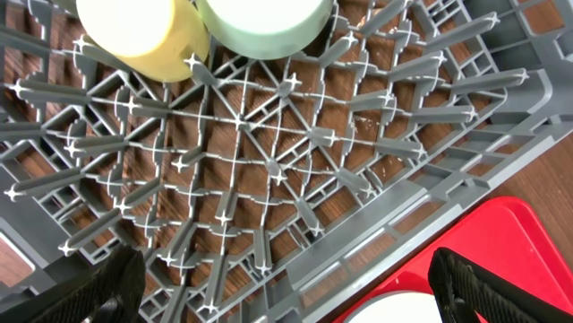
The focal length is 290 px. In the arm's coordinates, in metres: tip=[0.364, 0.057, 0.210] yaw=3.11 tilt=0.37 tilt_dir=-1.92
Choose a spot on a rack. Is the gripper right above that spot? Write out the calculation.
Rack: at (268, 170)
Spot straight below the gripper: (261, 172)
Gap right in the image ≈ 0.005 m
Gap up in the image ≈ 0.005 m
Image right, in the arm's axes = (cos(yaw), sin(yaw)) = (cos(3.11), sin(3.11)) = (-1.000, 0.032)
Image up, in the arm's axes = (-sin(yaw), cos(yaw)) = (-0.032, -1.000)
Move = gap right × image right + gap up × image up = 0.005 × (-1.000, 0.032) + 0.005 × (-0.032, -1.000) = (-0.005, -0.005) m
New position = tip + move = (0.364, 0.057) + (-0.005, -0.005) = (0.359, 0.052) m
Length of the move = √((-0.005)² + (-0.005)²) = 0.007 m
Lined up (within 0.02 m)? 0.007 < 0.02, so yes
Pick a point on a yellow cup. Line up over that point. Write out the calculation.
Yellow cup: at (134, 32)
Spot straight below the gripper: (261, 172)
Gap right in the image ≈ -0.082 m
Gap up in the image ≈ 0.102 m
Image right, in the arm's axes = (cos(yaw), sin(yaw)) = (cos(3.11), sin(3.11)) = (-1.000, 0.032)
Image up, in the arm's axes = (-sin(yaw), cos(yaw)) = (-0.032, -1.000)
Move = gap right × image right + gap up × image up = -0.082 × (-1.000, 0.032) + 0.102 × (-0.032, -1.000) = (0.079, -0.105) m
New position = tip + move = (0.364, 0.057) + (0.079, -0.105) = (0.443, -0.048) m
Length of the move = √(0.079² + (-0.105)²) = 0.131 m
Lined up before the move (within 0.02 m)? 0.131 ≥ 0.02, so no
